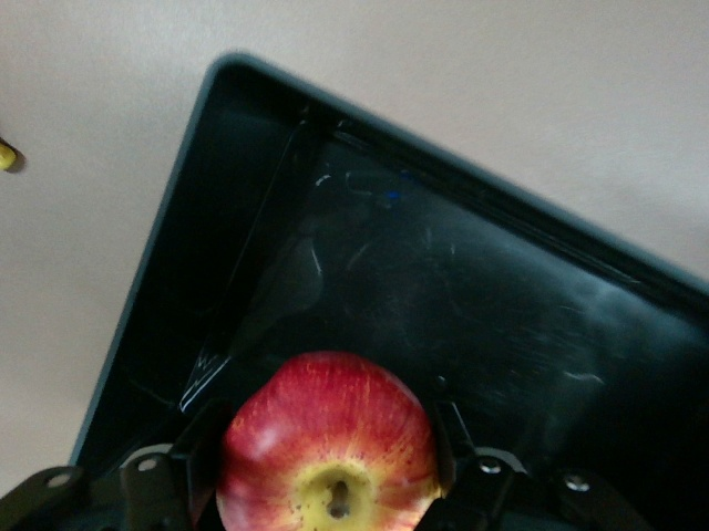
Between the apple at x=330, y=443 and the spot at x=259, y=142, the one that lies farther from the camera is the spot at x=259, y=142.
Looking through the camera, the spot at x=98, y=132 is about 27 cm away.
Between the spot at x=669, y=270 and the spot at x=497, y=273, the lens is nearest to the spot at x=669, y=270.
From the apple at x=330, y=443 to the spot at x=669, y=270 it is 15 cm.
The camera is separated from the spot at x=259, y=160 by 23 cm.
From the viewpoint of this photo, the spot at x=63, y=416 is 32 cm away.
